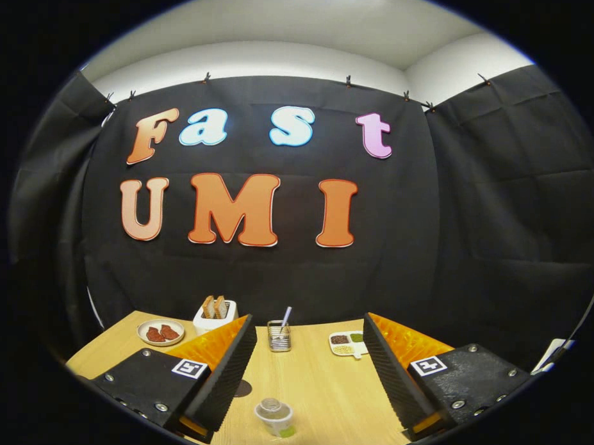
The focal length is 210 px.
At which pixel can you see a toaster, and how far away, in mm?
(215, 315), 544 mm

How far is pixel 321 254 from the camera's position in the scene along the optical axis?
786 millimetres

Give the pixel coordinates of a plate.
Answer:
(160, 332)

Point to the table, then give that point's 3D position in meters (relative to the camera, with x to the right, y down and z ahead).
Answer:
[311, 383], at (0.028, 0.476, 0.385)

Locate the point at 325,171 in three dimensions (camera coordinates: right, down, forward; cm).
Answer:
(11.2, -23.7, 82.5)

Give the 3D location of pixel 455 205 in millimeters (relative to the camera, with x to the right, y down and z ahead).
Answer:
(782, -111, 828)

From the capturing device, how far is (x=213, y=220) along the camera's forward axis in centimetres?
75.2

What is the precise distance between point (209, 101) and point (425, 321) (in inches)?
65.98

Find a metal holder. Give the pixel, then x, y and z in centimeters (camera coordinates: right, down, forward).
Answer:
(279, 335), at (-6.5, 42.6, 59.7)

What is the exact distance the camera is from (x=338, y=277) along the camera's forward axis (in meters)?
0.790

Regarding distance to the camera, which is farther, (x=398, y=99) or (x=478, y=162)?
(x=398, y=99)

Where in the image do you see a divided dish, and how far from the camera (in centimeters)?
(347,344), 57.5 centimeters

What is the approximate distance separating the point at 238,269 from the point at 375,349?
71.6 centimetres

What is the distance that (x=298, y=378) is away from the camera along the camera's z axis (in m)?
0.413

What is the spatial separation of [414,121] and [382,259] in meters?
0.943

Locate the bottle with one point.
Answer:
[273,417]

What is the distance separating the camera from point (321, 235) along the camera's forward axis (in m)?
0.788

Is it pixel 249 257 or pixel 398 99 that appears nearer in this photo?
pixel 249 257

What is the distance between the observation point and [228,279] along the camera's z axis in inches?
29.58

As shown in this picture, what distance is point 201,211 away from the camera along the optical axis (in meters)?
0.749

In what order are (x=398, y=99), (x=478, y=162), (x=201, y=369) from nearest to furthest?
(x=201, y=369)
(x=478, y=162)
(x=398, y=99)

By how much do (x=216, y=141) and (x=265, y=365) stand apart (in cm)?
95.4

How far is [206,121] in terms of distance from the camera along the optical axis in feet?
2.572
